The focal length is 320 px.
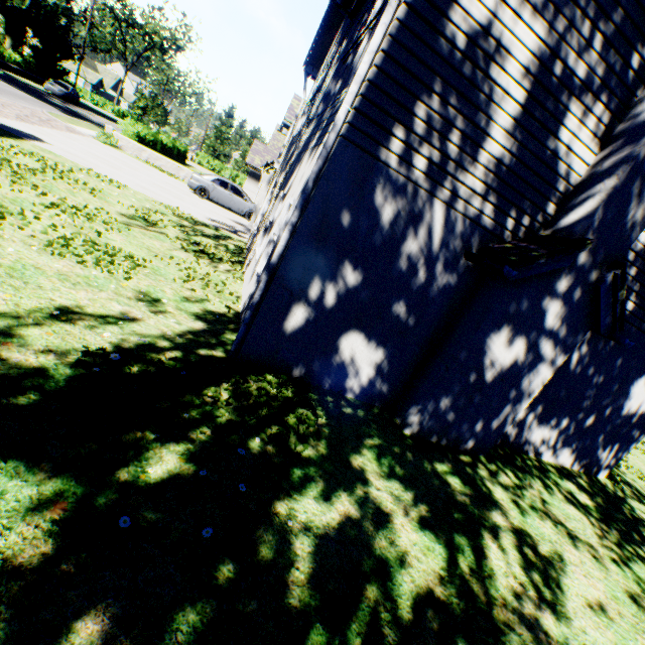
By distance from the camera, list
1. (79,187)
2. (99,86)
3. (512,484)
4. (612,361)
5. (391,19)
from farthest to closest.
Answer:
(99,86) > (79,187) > (612,361) > (512,484) > (391,19)

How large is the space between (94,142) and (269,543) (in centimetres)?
2343

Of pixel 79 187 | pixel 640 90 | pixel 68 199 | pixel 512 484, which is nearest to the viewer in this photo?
pixel 640 90

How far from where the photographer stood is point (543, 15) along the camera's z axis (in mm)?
3979

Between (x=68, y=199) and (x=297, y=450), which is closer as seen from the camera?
(x=297, y=450)

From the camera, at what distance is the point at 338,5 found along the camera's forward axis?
7395mm

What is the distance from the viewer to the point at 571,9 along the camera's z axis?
4.01m

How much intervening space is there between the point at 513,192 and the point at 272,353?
4423 mm

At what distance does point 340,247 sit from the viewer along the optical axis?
4.68 m

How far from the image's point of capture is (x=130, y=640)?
1869 millimetres

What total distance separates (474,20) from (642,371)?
25.5 ft

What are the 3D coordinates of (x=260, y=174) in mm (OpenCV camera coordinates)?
(-5528, -13169, 28766)

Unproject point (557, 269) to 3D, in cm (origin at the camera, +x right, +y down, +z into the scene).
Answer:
(354, -80, 485)

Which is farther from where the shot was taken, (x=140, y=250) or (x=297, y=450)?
(x=140, y=250)

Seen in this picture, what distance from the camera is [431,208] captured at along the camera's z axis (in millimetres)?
4703

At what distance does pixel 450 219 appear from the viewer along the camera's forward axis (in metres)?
4.83

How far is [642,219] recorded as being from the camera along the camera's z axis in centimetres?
477

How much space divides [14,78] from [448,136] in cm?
4447

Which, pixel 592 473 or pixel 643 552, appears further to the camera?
pixel 592 473

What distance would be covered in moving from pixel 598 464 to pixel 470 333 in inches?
264

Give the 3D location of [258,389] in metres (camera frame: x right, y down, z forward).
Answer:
(-0.92, 0.97, 4.65)

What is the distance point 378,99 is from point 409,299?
9.20ft

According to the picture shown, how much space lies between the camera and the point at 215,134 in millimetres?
63906
